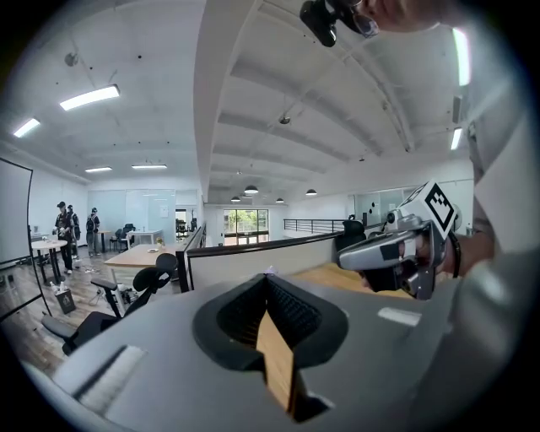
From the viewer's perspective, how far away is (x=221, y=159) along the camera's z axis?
4477 mm

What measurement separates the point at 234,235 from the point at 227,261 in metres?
6.039

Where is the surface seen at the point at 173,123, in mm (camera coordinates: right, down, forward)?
(-2451, -2352, 2432)

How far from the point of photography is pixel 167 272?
1.625 ft

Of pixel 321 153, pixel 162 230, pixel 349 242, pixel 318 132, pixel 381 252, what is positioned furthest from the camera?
pixel 321 153

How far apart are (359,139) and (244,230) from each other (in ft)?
20.548

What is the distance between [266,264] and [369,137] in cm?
486.0

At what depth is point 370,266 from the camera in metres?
0.125

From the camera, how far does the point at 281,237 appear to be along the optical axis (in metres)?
6.914

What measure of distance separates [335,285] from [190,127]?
435.2 centimetres

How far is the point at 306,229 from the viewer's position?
264.71 inches

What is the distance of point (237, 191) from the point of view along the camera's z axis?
22.352 ft

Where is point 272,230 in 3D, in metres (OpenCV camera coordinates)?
(0.222, 0.903, 6.827)

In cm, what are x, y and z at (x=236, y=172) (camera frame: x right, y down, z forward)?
(-134.4, -178.8, 525.1)

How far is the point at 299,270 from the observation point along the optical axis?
1.018 meters

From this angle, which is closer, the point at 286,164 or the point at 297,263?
the point at 297,263

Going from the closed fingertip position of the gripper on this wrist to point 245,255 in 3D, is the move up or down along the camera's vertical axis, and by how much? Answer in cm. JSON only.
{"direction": "down", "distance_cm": 22.4}

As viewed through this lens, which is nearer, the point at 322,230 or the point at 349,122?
the point at 349,122

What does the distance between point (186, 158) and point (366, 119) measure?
5762mm

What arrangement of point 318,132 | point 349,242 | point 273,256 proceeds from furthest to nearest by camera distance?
point 318,132 → point 349,242 → point 273,256

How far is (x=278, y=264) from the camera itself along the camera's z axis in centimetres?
93.2

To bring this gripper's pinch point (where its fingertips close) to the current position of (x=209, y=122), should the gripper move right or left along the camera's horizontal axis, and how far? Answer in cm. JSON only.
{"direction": "left", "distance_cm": 58.2}

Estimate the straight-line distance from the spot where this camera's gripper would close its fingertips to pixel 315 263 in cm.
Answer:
117.0

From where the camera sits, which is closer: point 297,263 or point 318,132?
point 297,263

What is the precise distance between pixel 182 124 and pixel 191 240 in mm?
3344

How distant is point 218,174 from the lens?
5318 mm

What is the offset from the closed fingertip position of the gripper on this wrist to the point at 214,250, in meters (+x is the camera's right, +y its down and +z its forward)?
(-0.358, 0.184, 0.676)
